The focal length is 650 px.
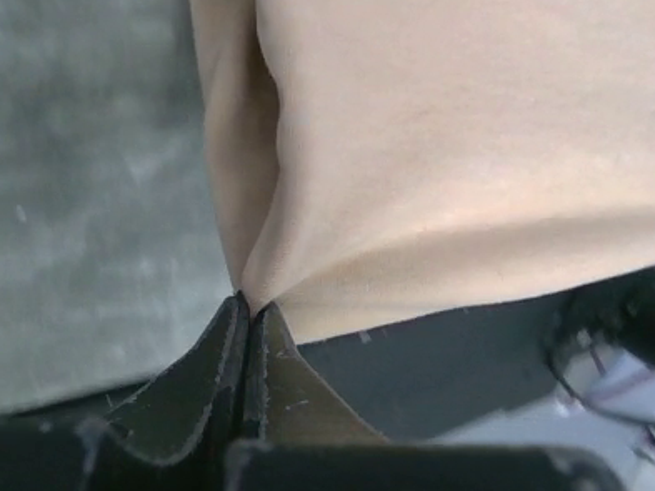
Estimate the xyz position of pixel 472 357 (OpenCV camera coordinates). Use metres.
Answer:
(0.092, 0.072, 0.428)

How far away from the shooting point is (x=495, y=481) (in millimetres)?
33

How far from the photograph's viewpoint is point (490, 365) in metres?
0.450

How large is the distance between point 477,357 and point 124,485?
408mm

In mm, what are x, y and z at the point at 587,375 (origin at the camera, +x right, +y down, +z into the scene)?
(213, 107, 552)

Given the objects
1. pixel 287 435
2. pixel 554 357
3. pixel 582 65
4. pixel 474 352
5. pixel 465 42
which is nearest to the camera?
pixel 287 435

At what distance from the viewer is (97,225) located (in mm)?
216

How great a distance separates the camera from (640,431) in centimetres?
78.9

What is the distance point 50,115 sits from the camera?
0.187 metres

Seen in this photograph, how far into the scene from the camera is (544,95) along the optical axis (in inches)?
9.59

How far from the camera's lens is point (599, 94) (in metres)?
0.255

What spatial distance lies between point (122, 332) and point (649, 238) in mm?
203

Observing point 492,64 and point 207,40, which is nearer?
point 207,40

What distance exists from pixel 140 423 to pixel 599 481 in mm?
57

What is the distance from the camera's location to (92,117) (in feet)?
0.642

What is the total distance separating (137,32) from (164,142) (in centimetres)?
3.8

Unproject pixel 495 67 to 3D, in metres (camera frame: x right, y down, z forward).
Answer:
(0.061, -0.065, 0.240)

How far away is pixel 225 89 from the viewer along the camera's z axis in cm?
19.2

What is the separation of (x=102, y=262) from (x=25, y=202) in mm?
37

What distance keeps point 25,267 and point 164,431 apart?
155 millimetres

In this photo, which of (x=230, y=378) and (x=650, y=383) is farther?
(x=650, y=383)

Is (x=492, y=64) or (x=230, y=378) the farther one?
(x=492, y=64)

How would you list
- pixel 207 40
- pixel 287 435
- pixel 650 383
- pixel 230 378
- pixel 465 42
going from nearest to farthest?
1. pixel 287 435
2. pixel 230 378
3. pixel 207 40
4. pixel 465 42
5. pixel 650 383
